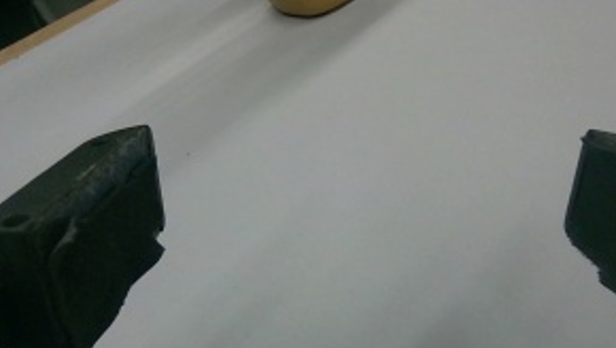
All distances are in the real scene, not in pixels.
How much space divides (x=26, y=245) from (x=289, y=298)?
0.333 ft

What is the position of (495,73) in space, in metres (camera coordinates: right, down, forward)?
(0.087, -0.047, 0.209)

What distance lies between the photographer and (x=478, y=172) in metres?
0.171

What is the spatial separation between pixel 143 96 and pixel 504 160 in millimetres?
206

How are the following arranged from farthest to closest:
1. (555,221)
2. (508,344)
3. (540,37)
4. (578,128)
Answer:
(540,37)
(578,128)
(555,221)
(508,344)

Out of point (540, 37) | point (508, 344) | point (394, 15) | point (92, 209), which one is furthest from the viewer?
point (394, 15)

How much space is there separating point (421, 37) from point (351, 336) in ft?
0.561

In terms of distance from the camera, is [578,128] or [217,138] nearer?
[578,128]

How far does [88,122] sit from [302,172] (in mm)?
149

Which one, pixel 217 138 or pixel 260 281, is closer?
pixel 260 281

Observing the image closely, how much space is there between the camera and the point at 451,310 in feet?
0.450

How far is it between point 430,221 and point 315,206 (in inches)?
1.76

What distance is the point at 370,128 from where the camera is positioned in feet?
0.672

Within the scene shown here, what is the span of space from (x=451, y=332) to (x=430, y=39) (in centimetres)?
16.3

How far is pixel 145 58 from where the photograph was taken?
1.033 ft

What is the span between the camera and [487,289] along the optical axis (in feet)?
0.455

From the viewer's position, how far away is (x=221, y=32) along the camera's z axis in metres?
0.311

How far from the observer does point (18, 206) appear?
70 millimetres

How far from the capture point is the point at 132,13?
38.0 centimetres

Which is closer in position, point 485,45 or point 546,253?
point 546,253

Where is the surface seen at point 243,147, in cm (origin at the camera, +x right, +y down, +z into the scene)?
(-3.0, -1.3, 21.9)

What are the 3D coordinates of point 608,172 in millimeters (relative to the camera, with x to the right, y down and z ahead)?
(56, 0, 82)

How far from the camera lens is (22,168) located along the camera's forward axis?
254 millimetres
